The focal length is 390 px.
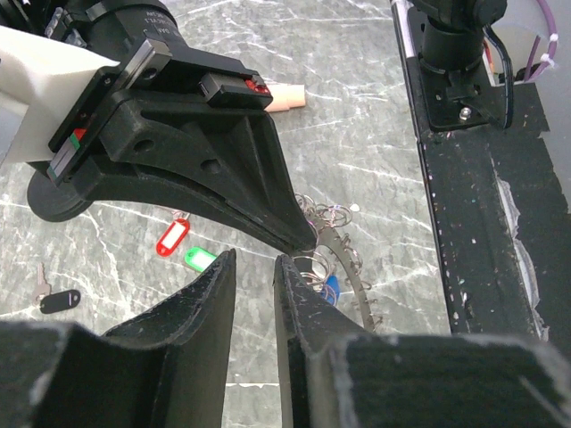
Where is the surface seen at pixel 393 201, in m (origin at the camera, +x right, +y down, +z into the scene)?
(0.112, -0.012, 0.403)

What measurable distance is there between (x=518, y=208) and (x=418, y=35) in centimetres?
25.9

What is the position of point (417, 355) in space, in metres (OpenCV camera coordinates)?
(0.011, 0.012, 0.033)

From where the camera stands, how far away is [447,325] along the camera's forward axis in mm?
341

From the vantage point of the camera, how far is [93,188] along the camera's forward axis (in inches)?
6.02

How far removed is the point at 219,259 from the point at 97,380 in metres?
0.10

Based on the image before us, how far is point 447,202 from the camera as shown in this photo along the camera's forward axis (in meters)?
0.39

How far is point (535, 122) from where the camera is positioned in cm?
40.5

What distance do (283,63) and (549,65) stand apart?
12.25 inches

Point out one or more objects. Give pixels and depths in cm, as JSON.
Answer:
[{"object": "small key", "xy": [58, 300], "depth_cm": 43.0}, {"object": "red tag", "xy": [172, 237], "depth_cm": 43.5}]

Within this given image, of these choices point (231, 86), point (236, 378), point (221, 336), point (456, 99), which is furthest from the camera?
point (456, 99)

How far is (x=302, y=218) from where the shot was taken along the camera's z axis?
21.8 cm

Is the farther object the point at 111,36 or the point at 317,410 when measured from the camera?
the point at 111,36

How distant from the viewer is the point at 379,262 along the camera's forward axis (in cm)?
37.8

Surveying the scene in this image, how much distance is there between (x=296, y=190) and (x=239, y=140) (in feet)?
0.77

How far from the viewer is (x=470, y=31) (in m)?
0.39

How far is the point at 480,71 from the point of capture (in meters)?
0.44

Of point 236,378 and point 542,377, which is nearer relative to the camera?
point 542,377
